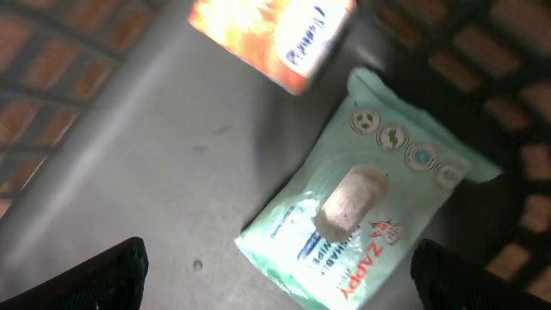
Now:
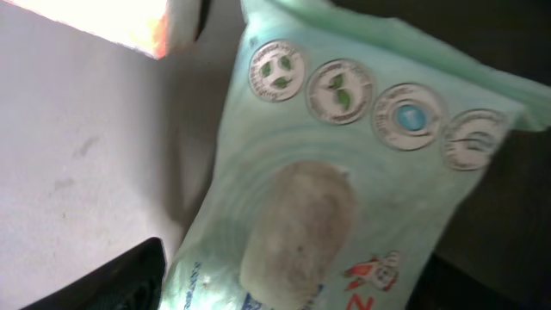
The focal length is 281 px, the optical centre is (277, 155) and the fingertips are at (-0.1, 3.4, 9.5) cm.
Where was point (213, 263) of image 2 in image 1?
[301, 206]
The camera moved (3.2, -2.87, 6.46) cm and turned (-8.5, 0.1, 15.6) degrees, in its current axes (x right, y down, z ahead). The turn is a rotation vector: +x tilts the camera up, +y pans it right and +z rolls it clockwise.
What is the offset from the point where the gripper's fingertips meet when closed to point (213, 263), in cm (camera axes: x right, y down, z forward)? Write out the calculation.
Match in image 1: (301, 206)
Lens distortion: small
With the camera's turn undone = (301, 206) rotated by (8.5, -0.1, -15.6) degrees = (307, 156)
Parallax in y = 156 - 263 = -107 px
Pixels from centre = 156 - 155 = 1 px
Depth = (focal length · move down - pixels from centre · move ahead) / parallax = (281 · (-2.87) - 1 · 6.46) / (-107) = (-806.47 - 6.46) / (-107) = -812.93 / (-107) = 7.6 cm
Right of the camera = (x - centre x) · depth / focal length = (213 - 277) · 7.6 / 281 = -1.7 cm
Down from the camera = (y - centre y) · depth / focal length = (263 - 155) · 7.6 / 281 = 2.9 cm
Offset = (right, down, depth) - fingertips = (-1.7, 2.9, 7.6) - (-0.1, 3.4, 9.5) = (-1.6, -0.5, -1.9) cm
Would the fingertips close on that exact spot? maybe
